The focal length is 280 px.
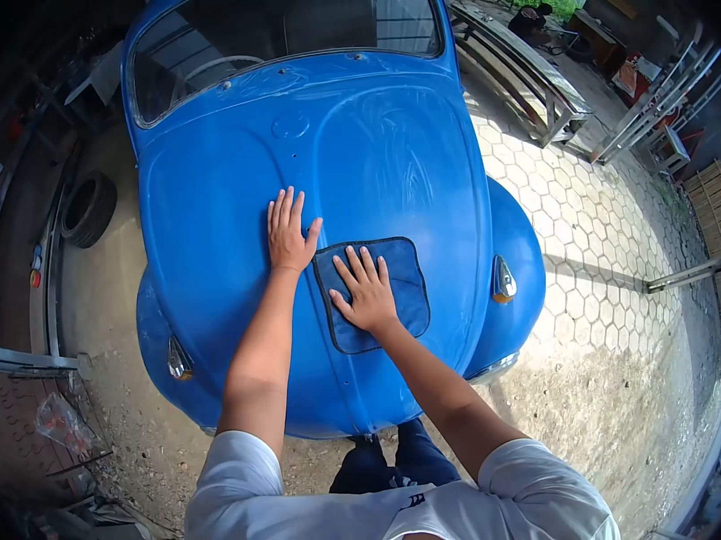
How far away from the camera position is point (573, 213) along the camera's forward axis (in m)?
1.650

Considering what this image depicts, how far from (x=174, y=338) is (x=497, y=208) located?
109.7 cm

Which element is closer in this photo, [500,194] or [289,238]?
[289,238]

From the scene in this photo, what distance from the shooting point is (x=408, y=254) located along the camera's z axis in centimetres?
60.1

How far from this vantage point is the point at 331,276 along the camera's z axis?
578mm

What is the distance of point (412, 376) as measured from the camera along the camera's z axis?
0.447m

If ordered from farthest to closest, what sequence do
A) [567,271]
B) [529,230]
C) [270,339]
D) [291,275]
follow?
[567,271] → [529,230] → [291,275] → [270,339]

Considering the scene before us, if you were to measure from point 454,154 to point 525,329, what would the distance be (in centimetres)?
62.9

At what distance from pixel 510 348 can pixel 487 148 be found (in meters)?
1.521

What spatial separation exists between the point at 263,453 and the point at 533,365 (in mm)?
1673

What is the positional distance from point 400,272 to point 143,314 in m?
0.834

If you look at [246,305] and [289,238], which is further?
[246,305]

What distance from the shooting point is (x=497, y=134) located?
178.2 centimetres

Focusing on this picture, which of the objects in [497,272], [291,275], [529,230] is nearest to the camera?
[291,275]

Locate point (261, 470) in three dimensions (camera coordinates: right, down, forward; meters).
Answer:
(-0.105, 0.209, 0.219)

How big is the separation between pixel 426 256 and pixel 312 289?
0.871ft

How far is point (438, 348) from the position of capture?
0.662m

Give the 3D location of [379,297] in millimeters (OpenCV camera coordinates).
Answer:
(40, 56, 573)

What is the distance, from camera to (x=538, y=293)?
0.830 metres

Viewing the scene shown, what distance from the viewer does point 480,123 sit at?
177.3cm

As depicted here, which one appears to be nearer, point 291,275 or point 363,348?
point 291,275

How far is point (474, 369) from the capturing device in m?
0.849

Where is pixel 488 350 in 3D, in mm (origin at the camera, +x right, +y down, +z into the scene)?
(431, 270, 835)
